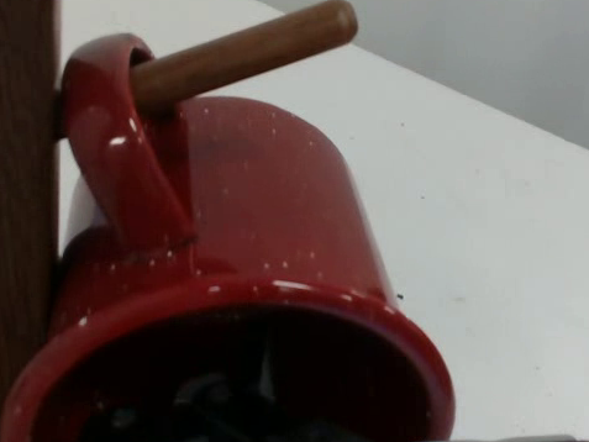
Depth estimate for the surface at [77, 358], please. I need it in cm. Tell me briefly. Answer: From where the picture was taken, the surface at [77, 358] is about 14.1 cm away.
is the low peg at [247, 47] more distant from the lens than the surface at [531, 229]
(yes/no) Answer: no
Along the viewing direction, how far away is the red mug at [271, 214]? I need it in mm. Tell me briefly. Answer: The red mug at [271, 214] lies at roughly 163 mm from the camera.
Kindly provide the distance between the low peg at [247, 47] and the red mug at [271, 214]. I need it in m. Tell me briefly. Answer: Straight-line distance, the low peg at [247, 47] to the red mug at [271, 214]: 0.036 m.
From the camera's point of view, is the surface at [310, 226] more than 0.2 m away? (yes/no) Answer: no
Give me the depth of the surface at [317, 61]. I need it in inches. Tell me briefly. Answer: The surface at [317, 61] is at a depth of 19.1 in.
